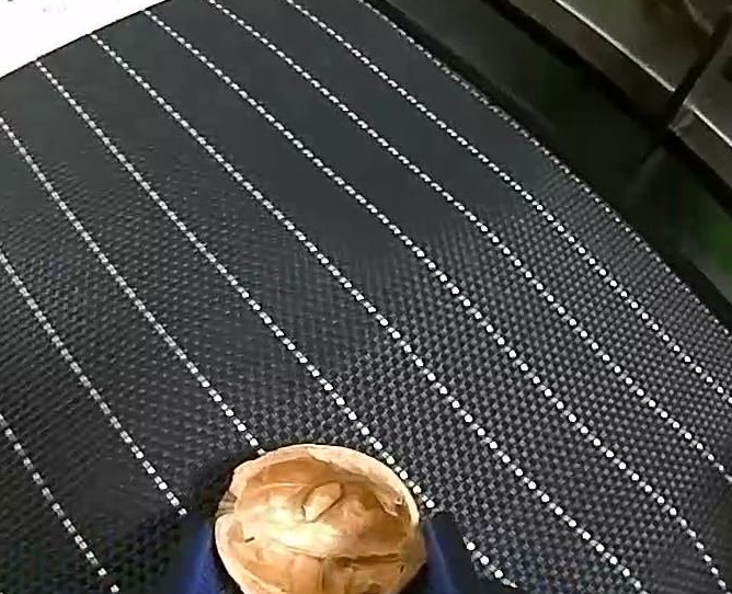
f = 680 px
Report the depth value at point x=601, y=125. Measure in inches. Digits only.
7.7
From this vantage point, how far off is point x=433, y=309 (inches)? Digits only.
6.1
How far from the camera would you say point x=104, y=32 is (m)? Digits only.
0.191
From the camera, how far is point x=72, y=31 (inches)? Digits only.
7.5
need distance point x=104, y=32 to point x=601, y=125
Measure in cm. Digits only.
15.6
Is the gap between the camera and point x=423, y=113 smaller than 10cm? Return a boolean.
False
